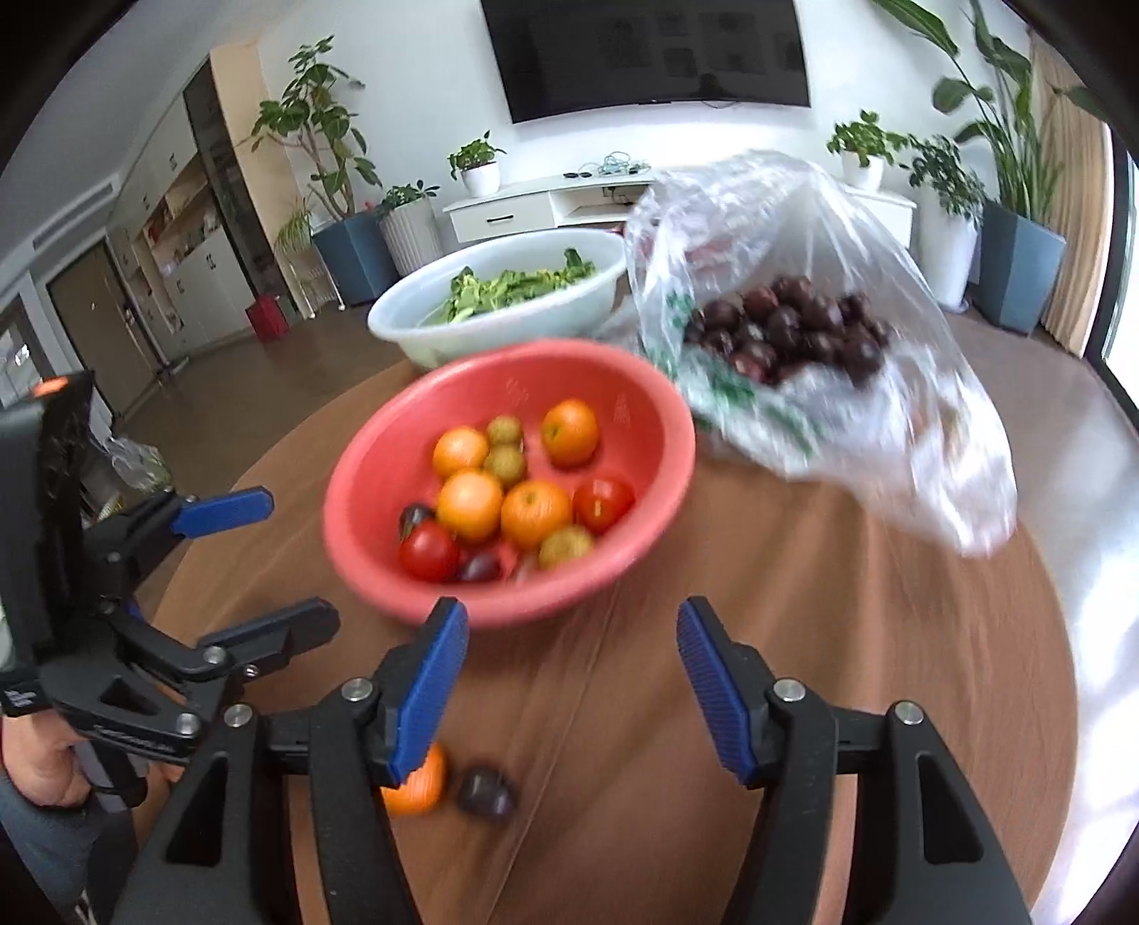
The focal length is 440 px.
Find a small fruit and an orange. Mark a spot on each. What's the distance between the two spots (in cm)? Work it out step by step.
Small fruit: pixel (468, 505), depth: about 22.5 cm
Orange: pixel (535, 509), depth: about 21.8 cm
Difference in the image plane: about 3.6 cm
Depth difference = 22.5 - 21.8 = 0.7 cm
Distance = sqrt(difference in the image plane^2 + depth difference^2) = sqrt(3.6^2 + 0.7^2) = 3.7 cm
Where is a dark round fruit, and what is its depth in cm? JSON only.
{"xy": [484, 795], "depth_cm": 13.6}
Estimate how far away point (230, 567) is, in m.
0.273
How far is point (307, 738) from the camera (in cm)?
6.3
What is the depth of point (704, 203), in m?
0.233
